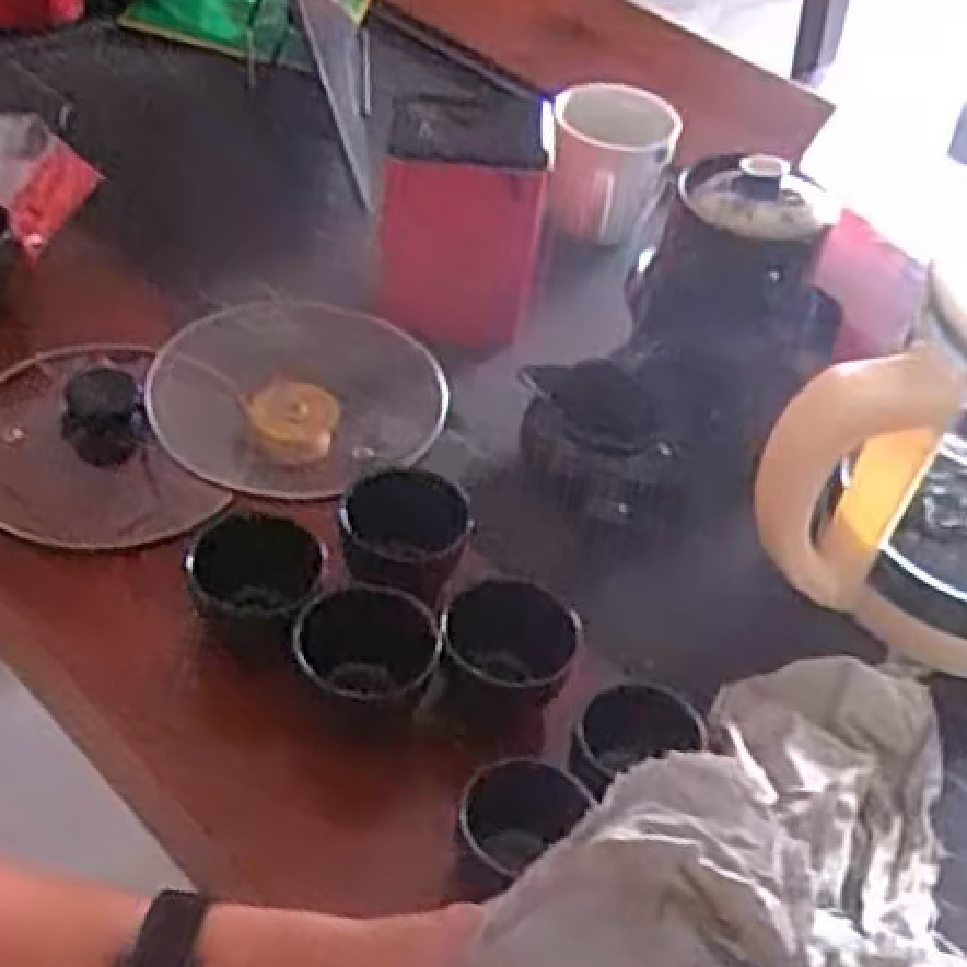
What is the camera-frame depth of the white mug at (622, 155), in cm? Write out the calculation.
Edges: (614, 82), (614, 248)
Physical span across the view ≈ 11.4 cm
Apparent span = 248 - 82 = 166 px
Focal length ≈ 1270 px
Depth = focal length * physical span / apparent span = 1270 * 11.4 / 166 = 87.2 cm
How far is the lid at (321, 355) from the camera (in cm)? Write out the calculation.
Edges: (143, 401), (450, 401)
Physical span across the view ≈ 16.6 cm
Apparent span = 450 - 143 = 307 px
Depth = focal length * physical span / apparent span = 1270 * 16.6 / 307 = 68.7 cm
